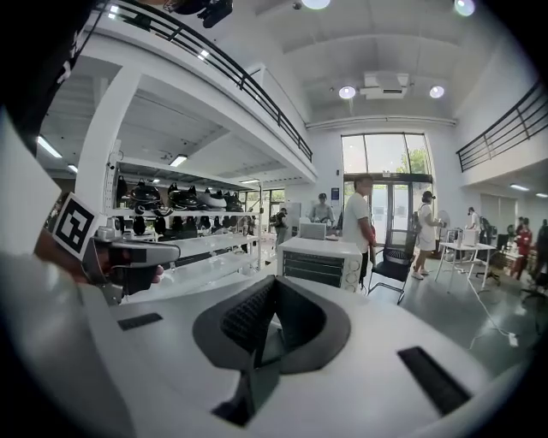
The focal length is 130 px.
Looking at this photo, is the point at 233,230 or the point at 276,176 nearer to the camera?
the point at 233,230

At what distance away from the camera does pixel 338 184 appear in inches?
183.95

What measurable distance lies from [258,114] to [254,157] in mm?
1774

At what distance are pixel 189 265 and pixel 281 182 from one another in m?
5.00

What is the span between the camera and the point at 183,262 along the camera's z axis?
1.71 metres

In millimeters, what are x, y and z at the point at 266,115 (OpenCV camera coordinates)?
(-165, -1703, 1927)

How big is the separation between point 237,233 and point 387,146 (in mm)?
6078

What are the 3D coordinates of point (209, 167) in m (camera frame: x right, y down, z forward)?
(-2.272, -1.580, 3.961)

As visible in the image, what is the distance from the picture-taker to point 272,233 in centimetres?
637.2

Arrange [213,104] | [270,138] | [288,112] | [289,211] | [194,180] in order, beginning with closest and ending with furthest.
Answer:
[213,104], [194,180], [270,138], [288,112], [289,211]

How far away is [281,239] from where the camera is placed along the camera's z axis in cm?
492.9

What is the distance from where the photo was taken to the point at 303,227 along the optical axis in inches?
88.61

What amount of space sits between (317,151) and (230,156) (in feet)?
12.01

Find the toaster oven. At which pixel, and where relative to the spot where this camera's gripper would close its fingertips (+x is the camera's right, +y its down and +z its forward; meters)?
(321, 261), offset (0.241, 0.194, 0.516)

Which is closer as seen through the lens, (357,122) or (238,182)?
(238,182)

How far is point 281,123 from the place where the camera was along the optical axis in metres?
3.04

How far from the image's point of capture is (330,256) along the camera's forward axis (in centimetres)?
58.3

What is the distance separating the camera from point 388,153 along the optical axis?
12.383 feet

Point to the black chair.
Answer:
(394,261)
